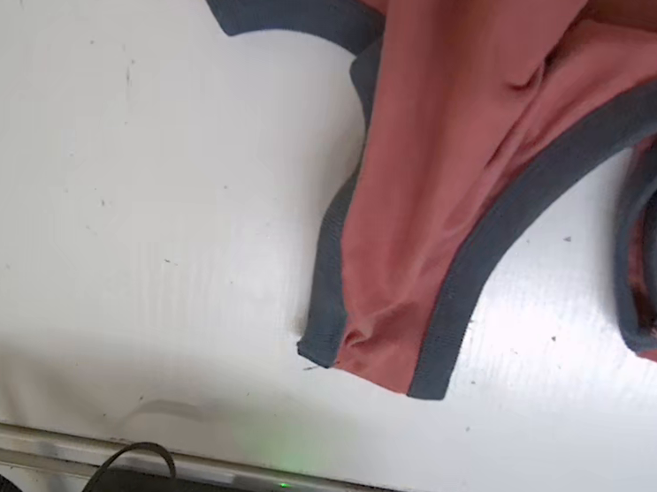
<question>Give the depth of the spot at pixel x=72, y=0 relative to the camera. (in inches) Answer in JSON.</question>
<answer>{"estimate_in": 10.1}</answer>
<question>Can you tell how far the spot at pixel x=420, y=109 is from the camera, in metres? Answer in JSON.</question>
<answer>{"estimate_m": 0.237}</answer>
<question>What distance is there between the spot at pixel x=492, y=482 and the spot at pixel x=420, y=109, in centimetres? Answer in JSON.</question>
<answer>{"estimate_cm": 18.0}</answer>
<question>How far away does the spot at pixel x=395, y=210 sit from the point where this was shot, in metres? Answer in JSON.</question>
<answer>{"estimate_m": 0.246}</answer>
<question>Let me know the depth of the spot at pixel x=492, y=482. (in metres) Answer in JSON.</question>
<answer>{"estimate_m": 0.295}</answer>
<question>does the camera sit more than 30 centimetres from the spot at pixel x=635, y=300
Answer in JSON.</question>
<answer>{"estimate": false}</answer>
